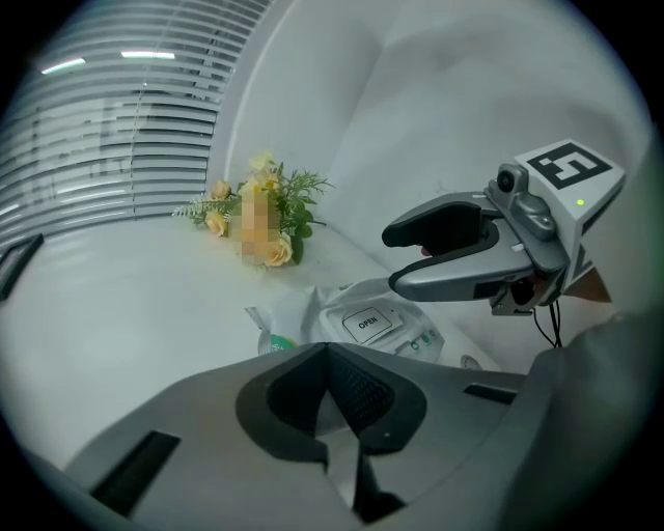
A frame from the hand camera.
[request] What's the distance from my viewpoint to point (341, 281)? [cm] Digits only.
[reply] 25.8
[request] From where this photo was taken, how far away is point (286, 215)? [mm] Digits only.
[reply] 208
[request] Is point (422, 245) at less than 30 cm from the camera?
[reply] Yes.
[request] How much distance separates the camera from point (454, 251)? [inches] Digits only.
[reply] 3.6
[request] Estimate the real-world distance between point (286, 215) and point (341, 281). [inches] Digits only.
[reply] 5.3
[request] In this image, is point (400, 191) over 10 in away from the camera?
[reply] Yes.
